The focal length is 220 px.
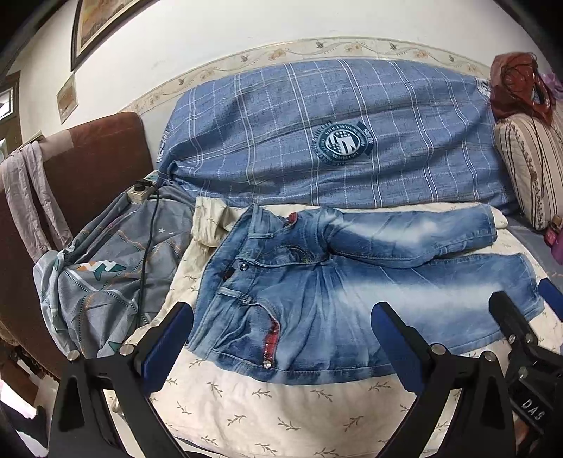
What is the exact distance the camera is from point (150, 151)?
881mm

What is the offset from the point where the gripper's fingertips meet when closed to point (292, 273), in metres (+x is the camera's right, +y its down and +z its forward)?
(0.020, 0.018, 0.228)

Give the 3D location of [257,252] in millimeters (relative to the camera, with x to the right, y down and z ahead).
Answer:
(-44, 18, 405)

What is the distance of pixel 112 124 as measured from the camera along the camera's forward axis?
2.005 ft

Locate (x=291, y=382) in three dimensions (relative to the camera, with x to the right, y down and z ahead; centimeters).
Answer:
(1.3, 16.4, 21.5)

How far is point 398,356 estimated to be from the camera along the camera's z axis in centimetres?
7.5

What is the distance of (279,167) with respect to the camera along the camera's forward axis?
49.1 centimetres

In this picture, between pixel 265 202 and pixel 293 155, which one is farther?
pixel 265 202

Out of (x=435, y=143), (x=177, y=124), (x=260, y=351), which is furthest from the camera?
(x=177, y=124)

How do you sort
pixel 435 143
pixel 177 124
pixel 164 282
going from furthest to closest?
pixel 177 124, pixel 435 143, pixel 164 282

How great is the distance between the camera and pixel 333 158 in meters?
0.475

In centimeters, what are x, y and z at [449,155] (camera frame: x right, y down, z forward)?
(46.3, -23.6, 41.9)

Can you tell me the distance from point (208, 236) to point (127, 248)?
7.17 inches

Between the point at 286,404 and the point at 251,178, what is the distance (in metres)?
0.469

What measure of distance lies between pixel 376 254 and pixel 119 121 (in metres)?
1.085

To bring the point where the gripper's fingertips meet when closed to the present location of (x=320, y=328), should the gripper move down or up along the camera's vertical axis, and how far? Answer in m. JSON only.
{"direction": "down", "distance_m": 0.076}

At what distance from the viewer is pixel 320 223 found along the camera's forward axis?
367 mm

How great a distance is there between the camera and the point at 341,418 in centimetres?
17.1

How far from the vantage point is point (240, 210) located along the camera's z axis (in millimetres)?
546

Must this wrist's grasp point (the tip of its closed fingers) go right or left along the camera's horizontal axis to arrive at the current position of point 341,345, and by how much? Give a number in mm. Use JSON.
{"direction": "right", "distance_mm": 76}

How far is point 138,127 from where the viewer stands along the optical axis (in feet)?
2.521

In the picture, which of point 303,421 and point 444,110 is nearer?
point 303,421

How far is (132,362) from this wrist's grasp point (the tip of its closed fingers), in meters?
0.092

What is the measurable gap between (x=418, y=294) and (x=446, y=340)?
85 mm

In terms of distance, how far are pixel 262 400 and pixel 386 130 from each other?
611 millimetres

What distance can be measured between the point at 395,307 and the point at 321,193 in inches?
13.15

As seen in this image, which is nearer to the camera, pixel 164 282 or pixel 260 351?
pixel 260 351
